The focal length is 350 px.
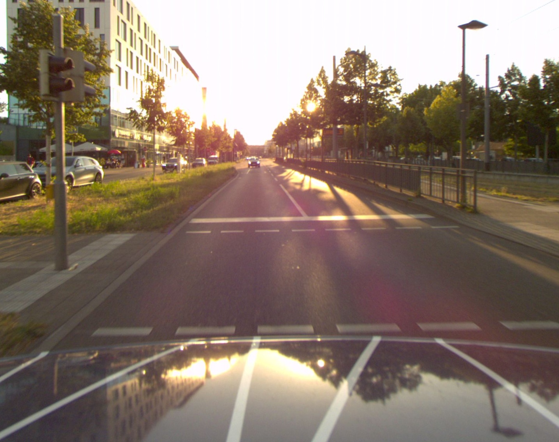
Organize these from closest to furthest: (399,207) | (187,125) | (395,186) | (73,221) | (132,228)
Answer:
(132,228) → (73,221) → (399,207) → (395,186) → (187,125)

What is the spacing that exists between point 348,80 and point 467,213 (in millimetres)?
12531

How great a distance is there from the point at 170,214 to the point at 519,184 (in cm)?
1724

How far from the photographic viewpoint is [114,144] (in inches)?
1766

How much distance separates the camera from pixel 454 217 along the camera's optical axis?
28.8 ft

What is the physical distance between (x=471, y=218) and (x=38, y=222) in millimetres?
9633

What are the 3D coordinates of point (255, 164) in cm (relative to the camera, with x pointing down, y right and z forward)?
(-818, -344, 4950)

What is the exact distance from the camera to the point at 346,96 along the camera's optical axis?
19980mm

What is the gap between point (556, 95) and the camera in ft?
64.8

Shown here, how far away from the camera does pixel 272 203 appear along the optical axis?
12.3m

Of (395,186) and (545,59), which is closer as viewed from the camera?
(395,186)

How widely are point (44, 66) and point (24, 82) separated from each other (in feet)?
19.9

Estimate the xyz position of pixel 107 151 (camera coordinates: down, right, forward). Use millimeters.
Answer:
(-9817, -24282, 47647)

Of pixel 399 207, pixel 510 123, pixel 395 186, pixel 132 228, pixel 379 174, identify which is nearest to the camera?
pixel 132 228

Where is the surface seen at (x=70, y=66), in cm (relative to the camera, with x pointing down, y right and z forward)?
(-214, -293, 449)

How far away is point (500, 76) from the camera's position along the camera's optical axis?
129ft

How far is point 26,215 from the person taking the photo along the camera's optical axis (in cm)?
943

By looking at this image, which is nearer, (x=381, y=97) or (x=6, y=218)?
(x=6, y=218)

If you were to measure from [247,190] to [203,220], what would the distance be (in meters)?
7.44

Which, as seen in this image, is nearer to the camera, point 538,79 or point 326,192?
point 326,192

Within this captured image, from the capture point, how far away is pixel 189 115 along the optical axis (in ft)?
92.0

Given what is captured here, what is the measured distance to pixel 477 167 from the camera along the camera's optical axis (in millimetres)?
28923

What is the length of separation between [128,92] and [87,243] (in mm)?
49053
